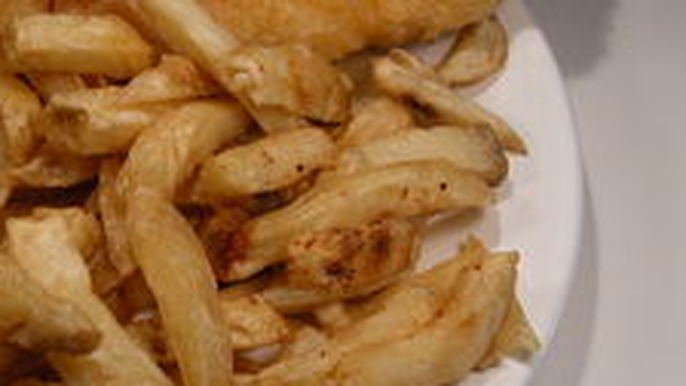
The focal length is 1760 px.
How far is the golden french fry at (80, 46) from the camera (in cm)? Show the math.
Edge pixels: (4, 42), (157, 54)
Real size ≈ 4.2 cm
Size in pixels = √((157 - 4)² + (54 - 42)²) = 153 px
Depth = focal length · real size / size in pixels = 1760 · 4.2 / 153 = 48.3 cm
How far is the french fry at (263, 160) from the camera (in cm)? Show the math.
Edge pixels: (190, 189), (337, 147)
Real size ≈ 4.0 cm
Size in pixels = √((337 - 190)² + (189 - 147)²) = 153 px
Depth = focal length · real size / size in pixels = 1760 · 4.0 / 153 = 46.0 cm
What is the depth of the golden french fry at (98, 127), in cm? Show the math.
Edge pixels: (45, 106), (169, 106)
Real size ≈ 3.3 cm
Size in pixels = 169 - 45 = 124 px
Depth = focal length · real size / size in pixels = 1760 · 3.3 / 124 = 46.8 cm
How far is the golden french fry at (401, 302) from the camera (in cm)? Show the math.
Edge pixels: (336, 345), (489, 251)
Real size ≈ 4.5 cm
Size in pixels = √((489 - 336)² + (345 - 251)²) = 180 px
Depth = focal length · real size / size in pixels = 1760 · 4.5 / 180 = 44.0 cm
